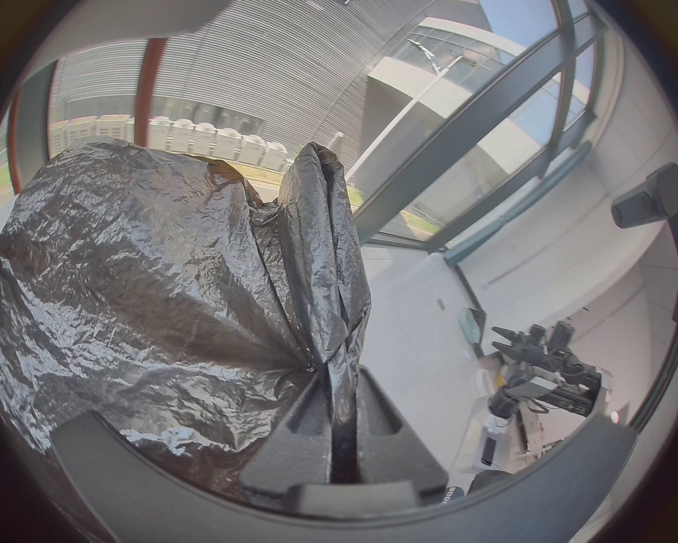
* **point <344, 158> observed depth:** 70.7 centimetres
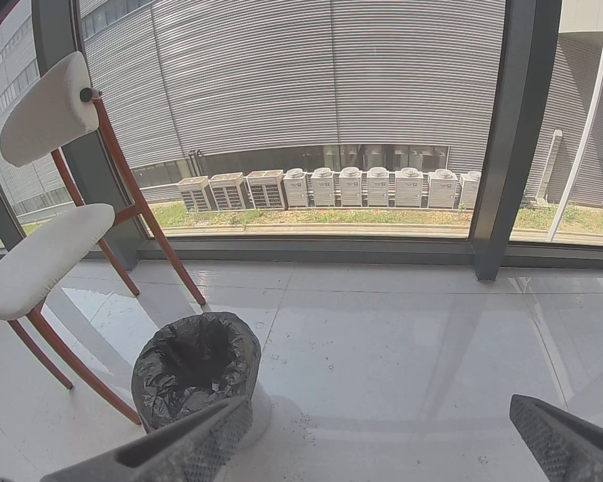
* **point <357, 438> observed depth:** 49.3 centimetres
